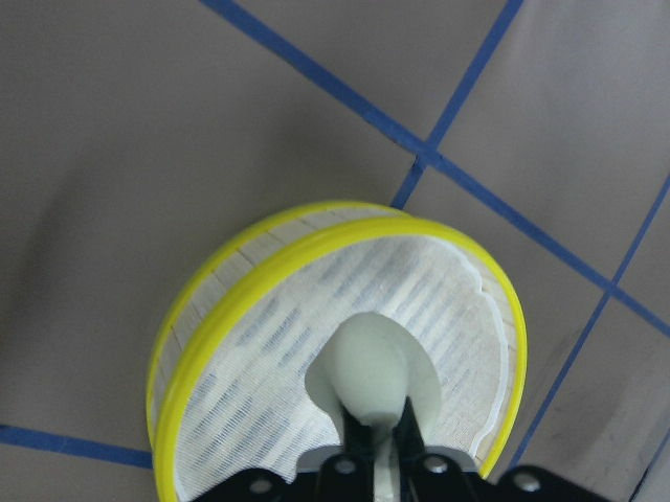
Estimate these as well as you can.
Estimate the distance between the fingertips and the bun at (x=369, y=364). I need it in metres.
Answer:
0.022
